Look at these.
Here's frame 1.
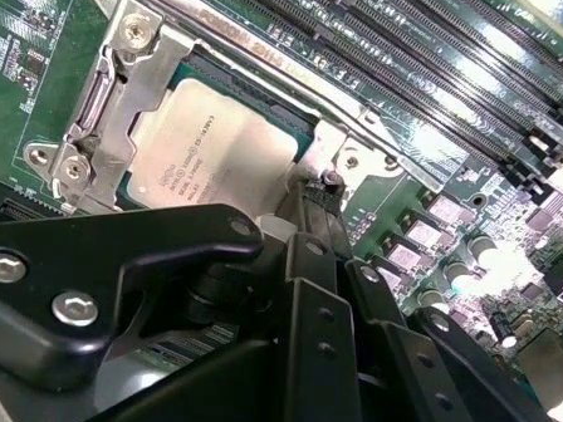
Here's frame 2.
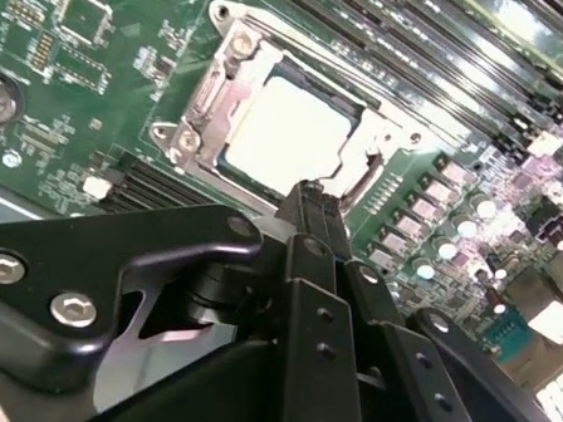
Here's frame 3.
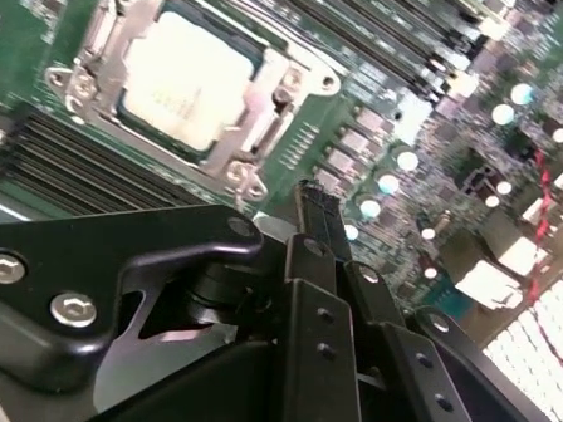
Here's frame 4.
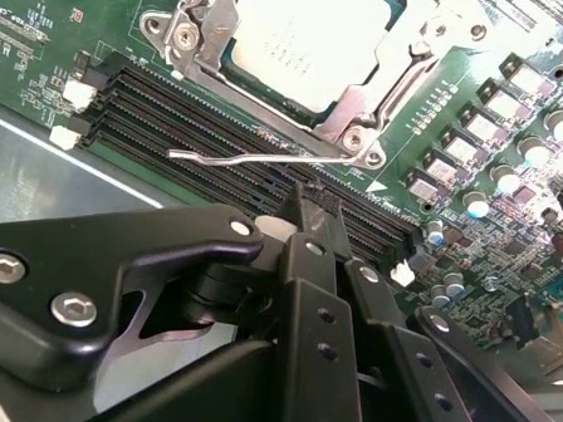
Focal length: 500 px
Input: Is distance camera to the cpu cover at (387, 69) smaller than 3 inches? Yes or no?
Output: No.
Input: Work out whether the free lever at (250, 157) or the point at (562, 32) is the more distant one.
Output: The free lever at (250, 157), I'd say.
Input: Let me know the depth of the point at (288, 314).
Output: Looks like 3.6 inches.
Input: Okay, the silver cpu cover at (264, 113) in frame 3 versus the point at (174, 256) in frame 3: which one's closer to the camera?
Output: The point at (174, 256) in frame 3 is closer.
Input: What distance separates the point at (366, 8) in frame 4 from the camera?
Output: I'd say 6.2 inches.
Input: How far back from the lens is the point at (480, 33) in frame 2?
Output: I'd say 7.7 inches.
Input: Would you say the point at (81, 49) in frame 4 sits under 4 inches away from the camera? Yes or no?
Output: No.
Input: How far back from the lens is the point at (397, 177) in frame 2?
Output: I'd say 8.8 inches.
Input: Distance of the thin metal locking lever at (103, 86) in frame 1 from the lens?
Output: It's roughly 5.5 inches from the lens.
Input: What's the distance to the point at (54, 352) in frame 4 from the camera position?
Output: It's roughly 2.6 inches from the lens.
